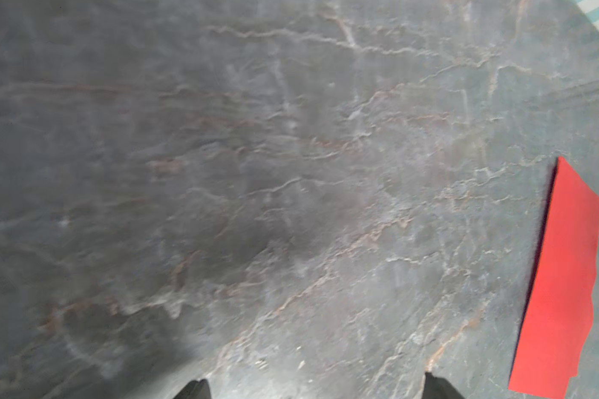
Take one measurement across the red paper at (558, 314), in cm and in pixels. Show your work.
True size ≈ 23.0 cm
Endpoints: (541, 396), (587, 185)
Size in pixels = sqrt((587 - 541)^2 + (396 - 185)^2) = 216 px
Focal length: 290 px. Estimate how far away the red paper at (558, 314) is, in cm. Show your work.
Distance from the camera = focal length * true size / size in pixels = 290 * 23.0 / 216 = 30.9 cm
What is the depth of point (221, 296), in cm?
11.3
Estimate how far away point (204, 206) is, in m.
0.108
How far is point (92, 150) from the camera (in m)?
0.089
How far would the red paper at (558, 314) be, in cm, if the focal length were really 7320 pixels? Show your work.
Distance from the camera = focal length * true size / size in pixels = 7320 * 23.0 / 216 = 779.4 cm
